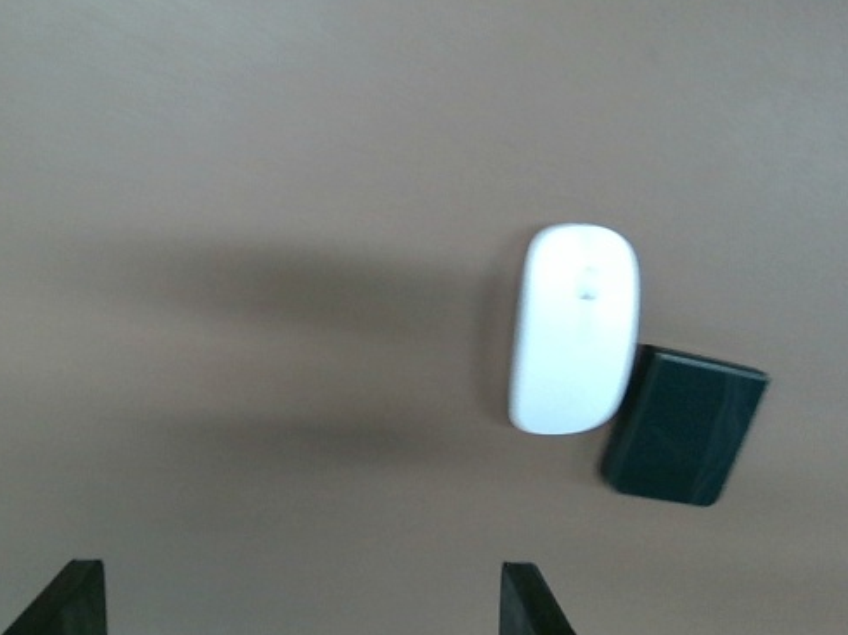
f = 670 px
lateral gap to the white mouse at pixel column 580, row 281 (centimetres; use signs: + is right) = 12.6
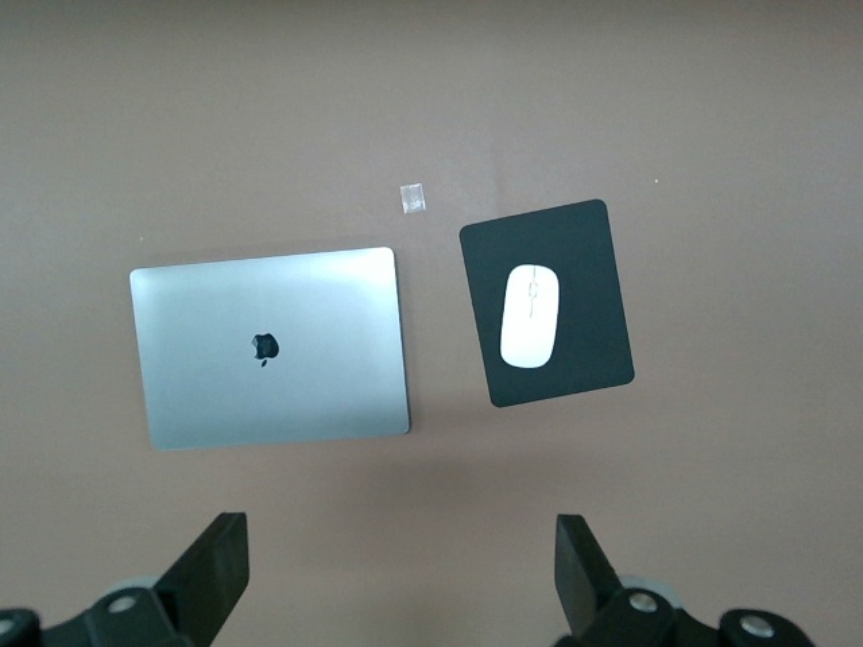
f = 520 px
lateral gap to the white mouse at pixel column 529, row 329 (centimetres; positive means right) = 11.4
